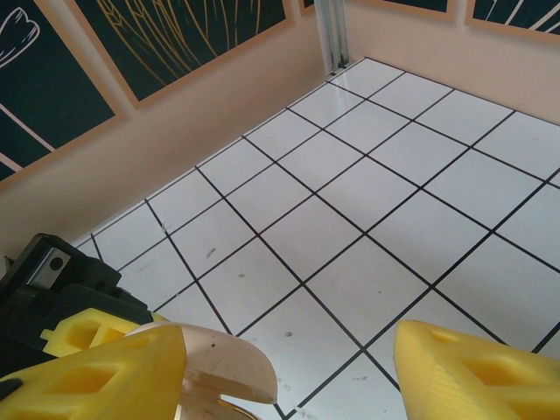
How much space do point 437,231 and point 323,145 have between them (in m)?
0.226

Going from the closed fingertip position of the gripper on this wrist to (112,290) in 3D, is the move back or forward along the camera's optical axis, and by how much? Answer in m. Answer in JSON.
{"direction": "forward", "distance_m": 0.084}

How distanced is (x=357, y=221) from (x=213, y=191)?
23.4cm

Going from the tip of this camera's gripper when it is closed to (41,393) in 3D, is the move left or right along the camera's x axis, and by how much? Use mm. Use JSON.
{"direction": "left", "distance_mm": 44}

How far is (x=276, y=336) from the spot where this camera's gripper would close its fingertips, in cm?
29.9

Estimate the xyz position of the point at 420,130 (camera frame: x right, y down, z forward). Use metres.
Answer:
(0.212, -0.125, 0.518)

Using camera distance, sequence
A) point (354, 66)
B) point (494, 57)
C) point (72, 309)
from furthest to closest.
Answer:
point (354, 66) → point (494, 57) → point (72, 309)

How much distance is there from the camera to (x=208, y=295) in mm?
430

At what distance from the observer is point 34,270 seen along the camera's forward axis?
150 mm

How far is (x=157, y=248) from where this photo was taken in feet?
1.637

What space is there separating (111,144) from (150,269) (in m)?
0.238

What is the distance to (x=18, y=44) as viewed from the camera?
17.41 inches

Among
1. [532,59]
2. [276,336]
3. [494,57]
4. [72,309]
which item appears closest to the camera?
[72,309]

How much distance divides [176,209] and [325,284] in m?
0.273

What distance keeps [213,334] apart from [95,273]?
0.098 meters

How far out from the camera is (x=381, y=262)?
40.0cm

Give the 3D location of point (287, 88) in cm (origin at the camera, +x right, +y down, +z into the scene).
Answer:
(1.6, -25.9, 71.7)

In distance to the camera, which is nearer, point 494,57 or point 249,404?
point 249,404

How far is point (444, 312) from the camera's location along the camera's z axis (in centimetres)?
34.8

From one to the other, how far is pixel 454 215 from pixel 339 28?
466mm

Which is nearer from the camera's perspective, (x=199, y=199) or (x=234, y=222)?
(x=234, y=222)

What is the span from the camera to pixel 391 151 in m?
0.506

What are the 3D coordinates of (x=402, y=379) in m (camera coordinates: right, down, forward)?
(0.031, 0.042, 0.087)

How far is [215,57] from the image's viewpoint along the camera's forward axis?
598 mm

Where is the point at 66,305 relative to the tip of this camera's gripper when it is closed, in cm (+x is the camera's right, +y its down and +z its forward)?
(-8.4, 0.1, 3.8)

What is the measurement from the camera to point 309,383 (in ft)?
1.106

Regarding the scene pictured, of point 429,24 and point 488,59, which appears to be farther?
point 429,24
